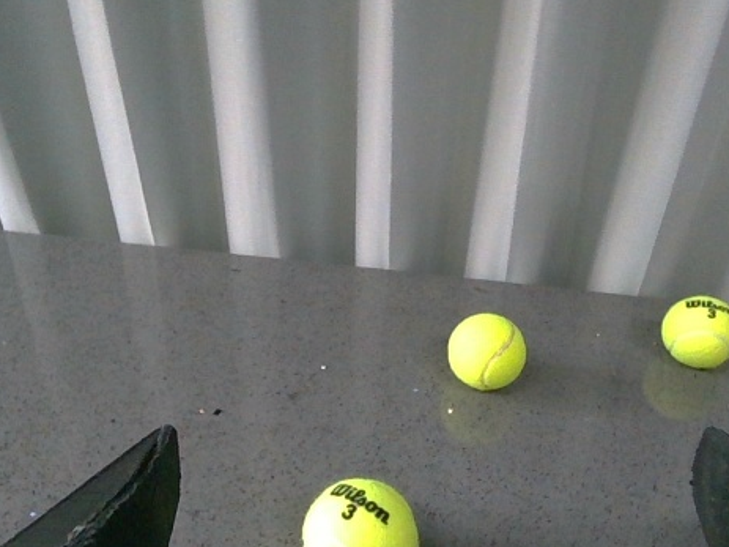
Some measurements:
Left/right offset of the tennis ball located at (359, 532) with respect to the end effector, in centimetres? Maybe 1.7 centimetres to the left.
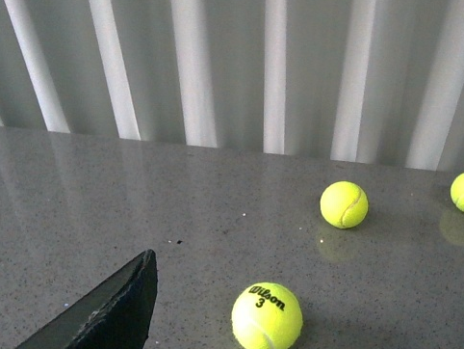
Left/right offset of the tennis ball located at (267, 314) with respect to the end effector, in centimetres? Maybe 1.7 centimetres to the left.
